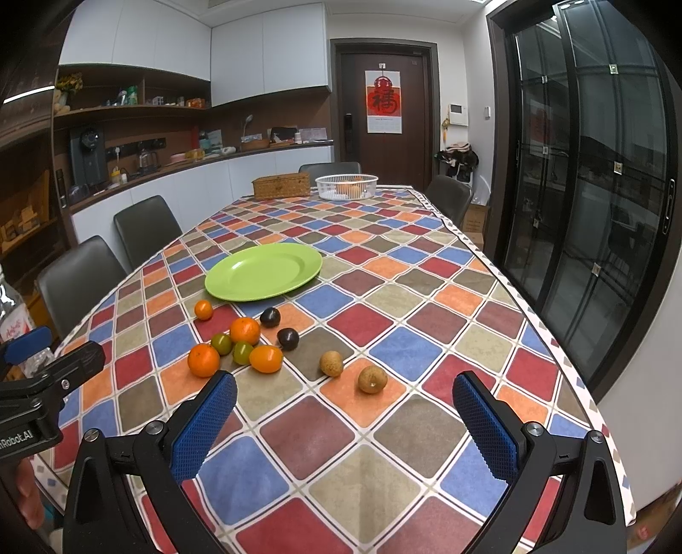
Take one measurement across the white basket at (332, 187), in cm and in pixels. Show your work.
Real size ≈ 23.3 cm
Opposite edges: (317, 188), (376, 185)
Size in pixels = √((376 − 317)² + (188 − 185)²) = 59 px
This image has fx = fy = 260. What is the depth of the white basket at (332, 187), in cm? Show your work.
Distance from the camera = focal length × real size ÷ size in pixels = 260 × 23.3 ÷ 59 = 102.7 cm
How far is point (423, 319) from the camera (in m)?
0.350
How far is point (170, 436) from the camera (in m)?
0.058
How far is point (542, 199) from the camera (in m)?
1.246
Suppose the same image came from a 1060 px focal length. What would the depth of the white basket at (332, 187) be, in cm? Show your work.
Distance from the camera = focal length × real size ÷ size in pixels = 1060 × 23.3 ÷ 59 = 418.6 cm
